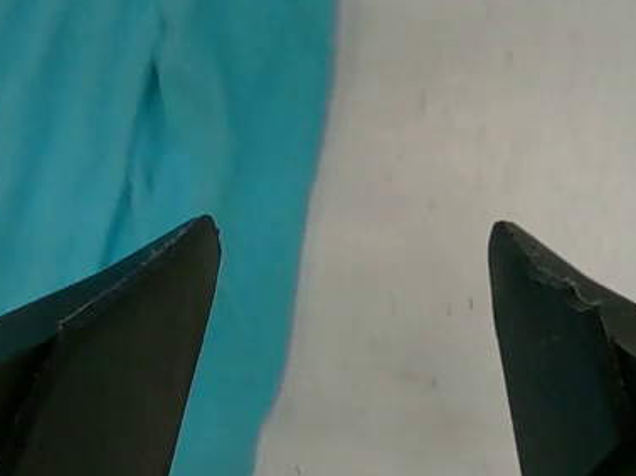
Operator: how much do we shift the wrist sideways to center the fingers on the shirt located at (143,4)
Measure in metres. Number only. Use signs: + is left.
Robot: +0.108
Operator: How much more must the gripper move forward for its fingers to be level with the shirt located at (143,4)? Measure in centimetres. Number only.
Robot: 17.7
